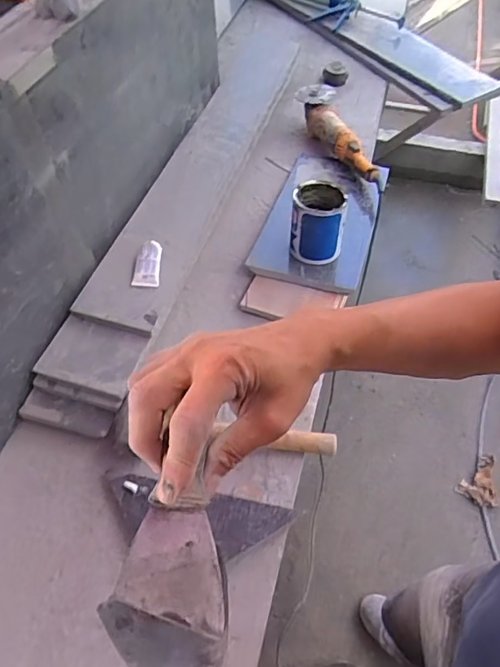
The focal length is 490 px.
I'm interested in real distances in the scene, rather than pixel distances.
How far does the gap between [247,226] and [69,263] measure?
0.418 m

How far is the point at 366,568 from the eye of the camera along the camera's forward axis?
1.359 m

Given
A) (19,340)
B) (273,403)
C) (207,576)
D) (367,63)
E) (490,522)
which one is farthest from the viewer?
(367,63)

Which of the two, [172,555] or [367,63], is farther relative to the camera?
[367,63]

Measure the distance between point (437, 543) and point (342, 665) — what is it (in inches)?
16.93

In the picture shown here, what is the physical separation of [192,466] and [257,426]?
2.12 inches

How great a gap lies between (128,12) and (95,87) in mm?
153

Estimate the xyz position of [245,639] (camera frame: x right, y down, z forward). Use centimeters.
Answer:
(-0.6, 38.6, 61.2)

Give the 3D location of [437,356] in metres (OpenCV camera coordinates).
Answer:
(0.157, 0.019, 0.403)

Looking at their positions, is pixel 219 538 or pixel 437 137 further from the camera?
pixel 437 137

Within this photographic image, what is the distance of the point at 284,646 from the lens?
126.8 cm

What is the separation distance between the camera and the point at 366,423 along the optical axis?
5.231ft

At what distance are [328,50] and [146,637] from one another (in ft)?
6.189

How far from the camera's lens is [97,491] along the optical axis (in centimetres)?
73.0

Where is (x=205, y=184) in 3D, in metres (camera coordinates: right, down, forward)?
(-0.098, -0.330, 1.103)

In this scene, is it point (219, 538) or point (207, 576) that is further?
point (219, 538)

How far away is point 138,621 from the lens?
0.270 metres

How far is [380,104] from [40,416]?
1.301 metres

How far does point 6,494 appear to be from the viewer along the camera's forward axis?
29.18 inches

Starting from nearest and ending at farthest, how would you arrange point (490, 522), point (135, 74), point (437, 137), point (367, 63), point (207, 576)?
point (207, 576), point (135, 74), point (490, 522), point (367, 63), point (437, 137)

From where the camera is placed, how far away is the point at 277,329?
1.155ft

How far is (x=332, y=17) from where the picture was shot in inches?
71.04

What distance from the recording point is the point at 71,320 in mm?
844
